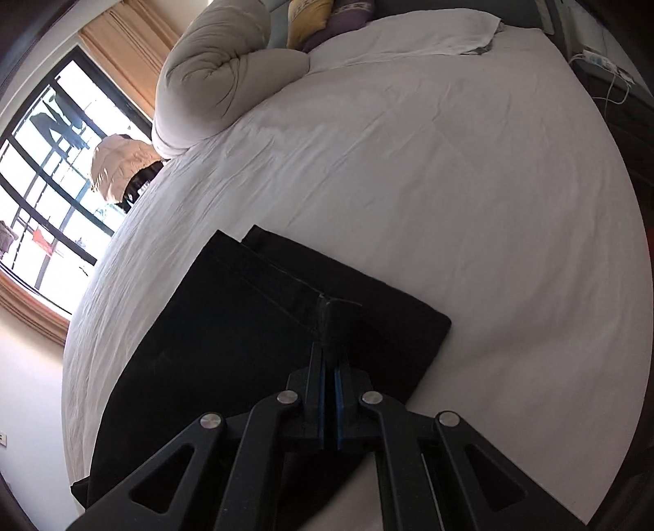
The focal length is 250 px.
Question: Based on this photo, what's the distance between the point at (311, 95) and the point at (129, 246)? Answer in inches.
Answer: 23.9 inches

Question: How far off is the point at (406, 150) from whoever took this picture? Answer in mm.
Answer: 218 millimeters

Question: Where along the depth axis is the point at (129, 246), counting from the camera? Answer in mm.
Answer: 532 millimeters

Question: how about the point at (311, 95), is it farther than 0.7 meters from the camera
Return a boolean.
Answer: false

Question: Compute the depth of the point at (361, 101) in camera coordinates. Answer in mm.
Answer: 331 millimeters

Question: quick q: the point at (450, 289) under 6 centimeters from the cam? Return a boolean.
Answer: false

